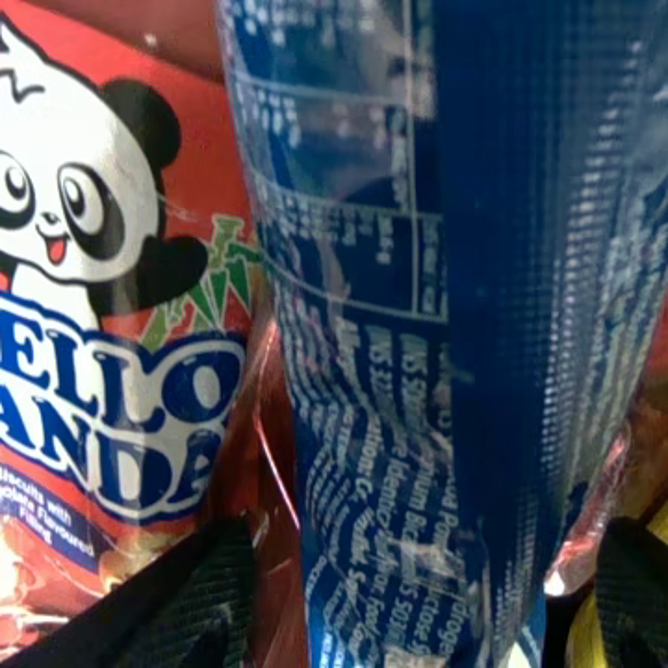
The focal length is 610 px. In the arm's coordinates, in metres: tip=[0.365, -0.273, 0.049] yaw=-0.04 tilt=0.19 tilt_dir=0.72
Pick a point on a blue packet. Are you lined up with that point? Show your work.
Blue packet: at (472, 130)
Where the gripper would land: (414, 549)
Gap right in the picture ≈ -0.001 m
Gap up in the picture ≈ 0.063 m
Picture right, in the arm's axes = (cos(yaw), sin(yaw)) = (cos(-0.04), sin(-0.04)) = (0.999, -0.040)
Picture up, in the arm's axes = (-sin(yaw), cos(yaw)) = (0.040, 0.999)
Move = gap right × picture right + gap up × picture up = -0.001 × (0.999, -0.040) + 0.063 × (0.040, 0.999) = (0.002, 0.063) m
New position = tip + move = (0.365, -0.273) + (0.002, 0.063) = (0.367, -0.210) m
Length of the move = √(0.002² + 0.063²) = 0.063 m
Lined up (within 0.02 m)? 0.063 ≥ 0.02, so no
